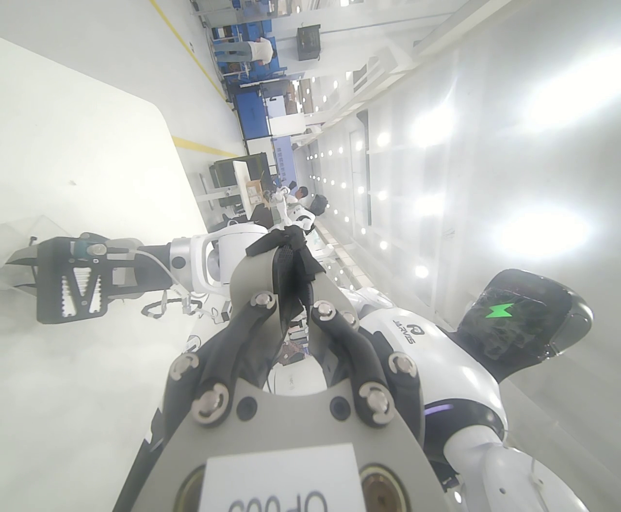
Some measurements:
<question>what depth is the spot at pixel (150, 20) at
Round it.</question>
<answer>2.1m</answer>
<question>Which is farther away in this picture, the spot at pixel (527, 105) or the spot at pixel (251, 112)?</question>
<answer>The spot at pixel (251, 112)</answer>
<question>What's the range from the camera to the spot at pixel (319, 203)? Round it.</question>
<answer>2.7m</answer>
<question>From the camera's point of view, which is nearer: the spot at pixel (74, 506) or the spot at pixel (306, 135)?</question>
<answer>The spot at pixel (74, 506)</answer>
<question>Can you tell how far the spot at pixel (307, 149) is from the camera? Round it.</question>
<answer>6.6m</answer>
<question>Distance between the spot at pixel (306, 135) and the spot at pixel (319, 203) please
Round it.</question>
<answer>4.6m</answer>
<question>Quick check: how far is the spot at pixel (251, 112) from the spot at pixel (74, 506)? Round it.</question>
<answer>6.5m</answer>
